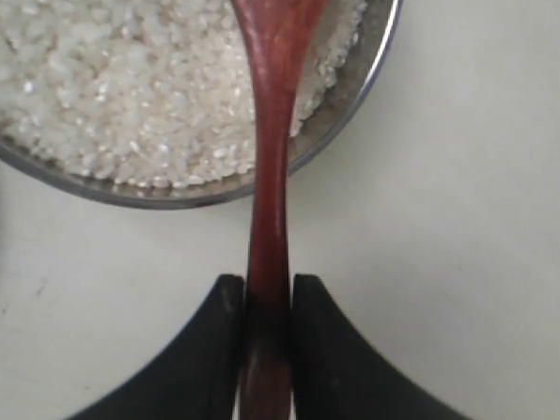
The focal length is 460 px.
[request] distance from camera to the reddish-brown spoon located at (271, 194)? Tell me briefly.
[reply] Close to 102 millimeters.
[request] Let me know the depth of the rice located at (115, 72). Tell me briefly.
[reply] Looks like 118 millimeters.
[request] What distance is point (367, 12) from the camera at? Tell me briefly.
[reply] Maybe 148 millimeters.
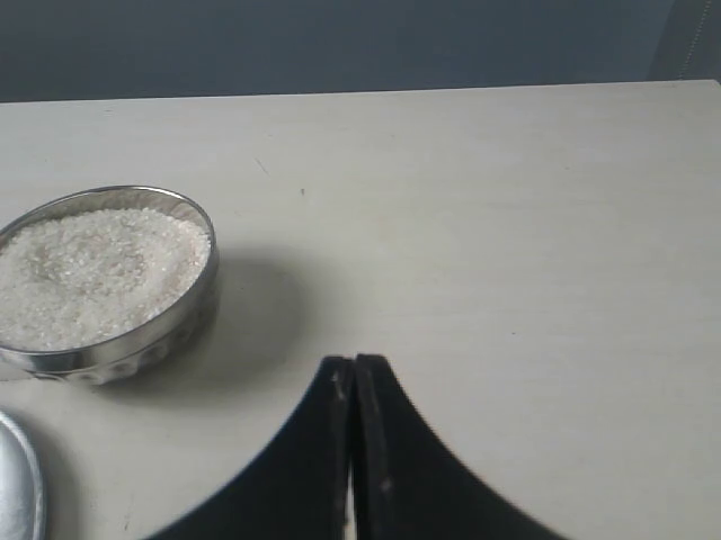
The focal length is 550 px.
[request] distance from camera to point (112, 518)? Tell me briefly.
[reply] Close to 276 millimeters.
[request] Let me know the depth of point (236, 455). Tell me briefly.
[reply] Looks like 299 millimeters.
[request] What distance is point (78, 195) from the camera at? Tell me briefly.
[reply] Maybe 365 millimeters.
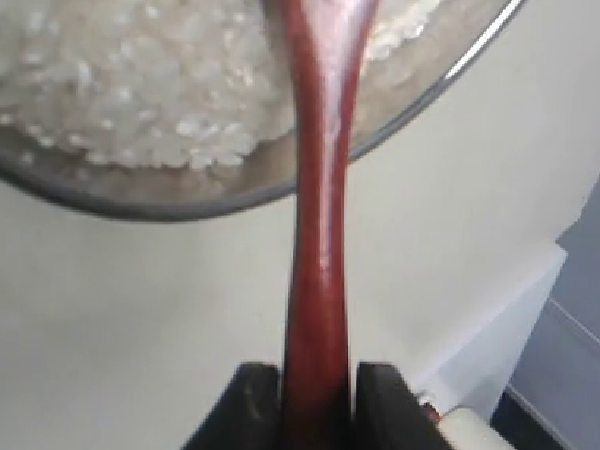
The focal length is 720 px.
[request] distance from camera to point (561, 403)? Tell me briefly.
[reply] Close to 1763 millimeters.
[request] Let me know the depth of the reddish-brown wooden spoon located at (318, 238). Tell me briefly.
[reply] Looks like 104 millimeters.
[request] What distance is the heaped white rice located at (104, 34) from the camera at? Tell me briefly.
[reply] Maybe 93 millimeters.
